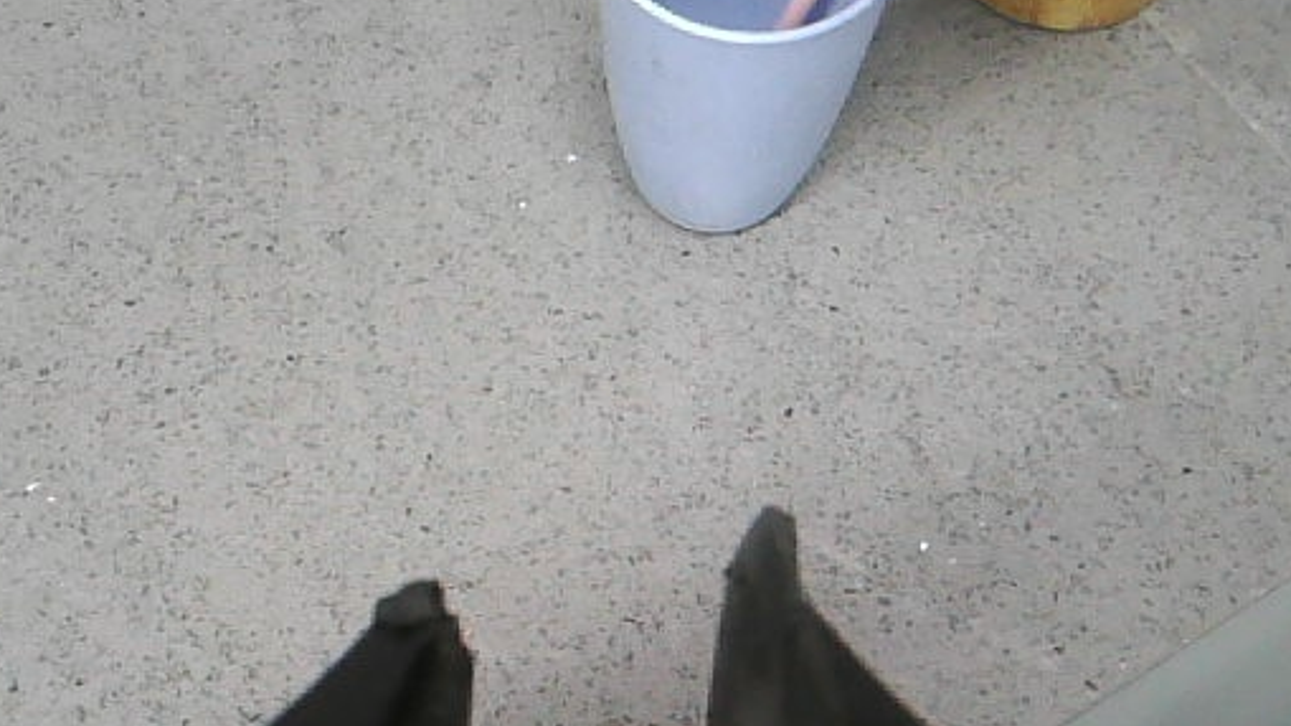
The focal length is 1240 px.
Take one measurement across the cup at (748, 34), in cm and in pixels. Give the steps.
Actual size ~ 6.9 cm
Opposite edges: (602, 34), (873, 34)
Apparent size = 873 - 602 = 271 px
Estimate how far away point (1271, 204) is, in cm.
40.4
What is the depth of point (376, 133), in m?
0.414
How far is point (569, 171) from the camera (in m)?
0.408
